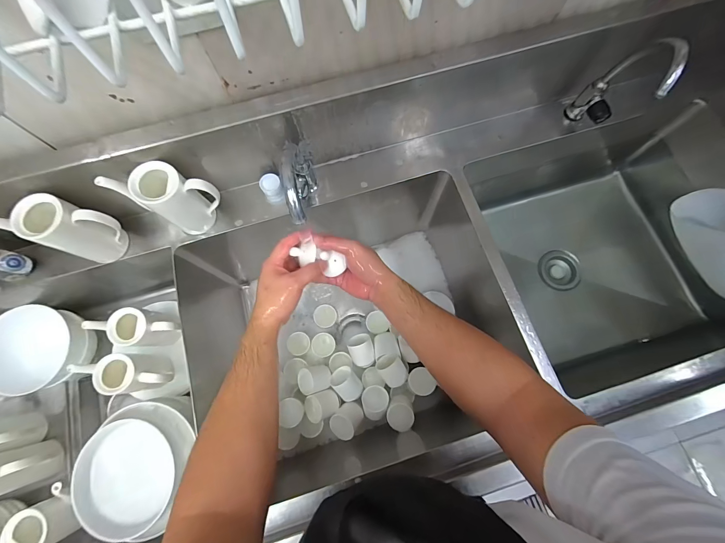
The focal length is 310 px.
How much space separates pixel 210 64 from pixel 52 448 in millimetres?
891

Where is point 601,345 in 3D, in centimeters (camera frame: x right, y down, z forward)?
(80.4, 25.0, 105.5)

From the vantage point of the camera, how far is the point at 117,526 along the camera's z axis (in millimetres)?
576

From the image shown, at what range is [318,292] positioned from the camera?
970 millimetres

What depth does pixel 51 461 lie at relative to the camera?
2.272ft

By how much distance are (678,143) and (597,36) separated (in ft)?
1.410

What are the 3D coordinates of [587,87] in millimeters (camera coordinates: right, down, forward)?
(470, -385, 655)

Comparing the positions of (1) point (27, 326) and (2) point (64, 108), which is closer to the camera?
(2) point (64, 108)

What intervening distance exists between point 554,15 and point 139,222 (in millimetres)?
890

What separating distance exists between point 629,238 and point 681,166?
0.212 m

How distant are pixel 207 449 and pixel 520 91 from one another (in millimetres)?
866

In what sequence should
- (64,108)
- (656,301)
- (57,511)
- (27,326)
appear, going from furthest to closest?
(656,301), (27,326), (57,511), (64,108)

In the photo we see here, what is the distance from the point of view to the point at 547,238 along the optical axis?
1148mm

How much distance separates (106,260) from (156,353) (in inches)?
9.67

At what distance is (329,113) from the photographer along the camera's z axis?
0.537m

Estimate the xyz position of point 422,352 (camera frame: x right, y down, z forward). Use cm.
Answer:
(8.1, 10.8, 42.2)

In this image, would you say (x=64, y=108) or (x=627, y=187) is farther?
(x=627, y=187)

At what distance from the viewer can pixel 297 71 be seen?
0.514 m

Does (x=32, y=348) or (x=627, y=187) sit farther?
(x=627, y=187)

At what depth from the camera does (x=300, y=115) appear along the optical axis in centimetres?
52.0

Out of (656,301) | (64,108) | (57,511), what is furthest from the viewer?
(656,301)

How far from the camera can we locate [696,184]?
80.2 cm

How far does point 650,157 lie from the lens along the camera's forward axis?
85.9cm
